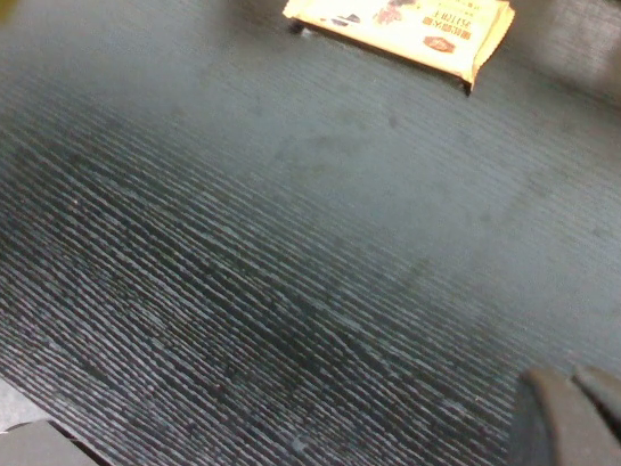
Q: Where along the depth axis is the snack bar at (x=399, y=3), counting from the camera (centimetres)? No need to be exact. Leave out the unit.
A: 46
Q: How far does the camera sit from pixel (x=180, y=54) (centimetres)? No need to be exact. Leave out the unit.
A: 47
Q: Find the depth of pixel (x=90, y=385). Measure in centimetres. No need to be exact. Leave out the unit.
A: 40
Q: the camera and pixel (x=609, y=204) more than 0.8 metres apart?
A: No.
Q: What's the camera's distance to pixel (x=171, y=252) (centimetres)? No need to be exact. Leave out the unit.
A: 42
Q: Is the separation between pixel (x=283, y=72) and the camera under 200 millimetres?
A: No.
